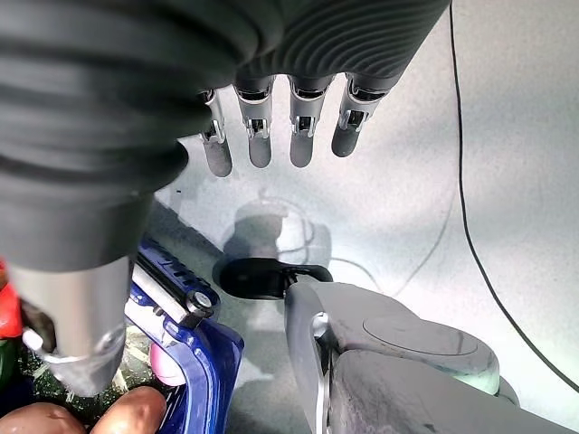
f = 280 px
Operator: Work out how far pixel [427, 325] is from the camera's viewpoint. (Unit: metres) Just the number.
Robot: 0.190
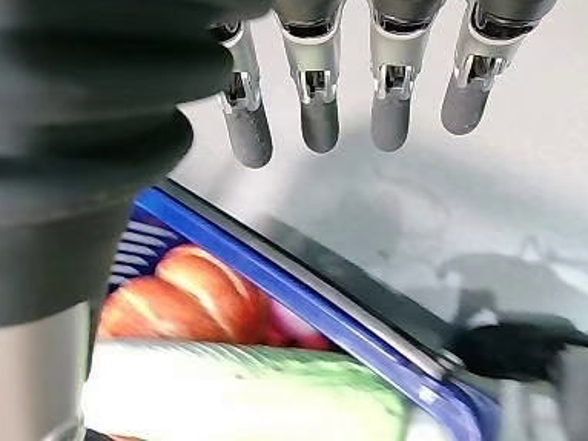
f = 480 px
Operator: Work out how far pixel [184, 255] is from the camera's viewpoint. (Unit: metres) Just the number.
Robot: 0.498
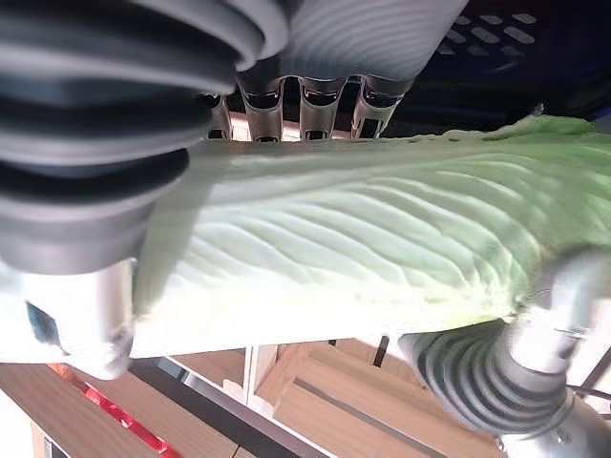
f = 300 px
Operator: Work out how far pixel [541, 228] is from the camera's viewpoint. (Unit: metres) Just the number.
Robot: 0.101
